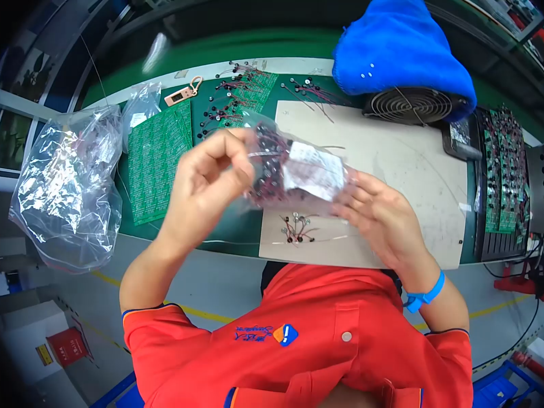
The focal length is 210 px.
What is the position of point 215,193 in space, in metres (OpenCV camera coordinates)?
(-0.040, -0.008, 0.143)

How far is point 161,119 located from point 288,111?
0.229 m

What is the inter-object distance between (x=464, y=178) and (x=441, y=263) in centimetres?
15.7

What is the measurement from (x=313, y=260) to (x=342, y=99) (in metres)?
0.247

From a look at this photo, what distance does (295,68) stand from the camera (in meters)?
0.298

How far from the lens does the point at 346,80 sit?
188 mm

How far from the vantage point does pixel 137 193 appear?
1.066 feet

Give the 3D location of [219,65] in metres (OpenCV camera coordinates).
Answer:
(-0.100, -0.253, 0.315)

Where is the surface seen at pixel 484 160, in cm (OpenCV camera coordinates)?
(38.9, -8.7, 22.7)

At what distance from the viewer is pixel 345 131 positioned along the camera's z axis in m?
0.279

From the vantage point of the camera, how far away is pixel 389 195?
7.91 inches

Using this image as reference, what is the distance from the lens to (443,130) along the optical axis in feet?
0.814

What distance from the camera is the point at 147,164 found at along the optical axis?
1.060 feet

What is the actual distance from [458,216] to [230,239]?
38.4 centimetres

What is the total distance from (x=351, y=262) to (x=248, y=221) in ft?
0.541

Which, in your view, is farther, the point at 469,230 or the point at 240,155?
the point at 469,230

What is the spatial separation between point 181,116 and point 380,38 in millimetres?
315

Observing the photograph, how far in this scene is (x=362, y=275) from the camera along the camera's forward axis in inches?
13.27

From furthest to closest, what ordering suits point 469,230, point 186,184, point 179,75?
1. point 179,75
2. point 469,230
3. point 186,184

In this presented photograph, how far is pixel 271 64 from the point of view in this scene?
0.999ft

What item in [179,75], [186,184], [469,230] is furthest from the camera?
[179,75]
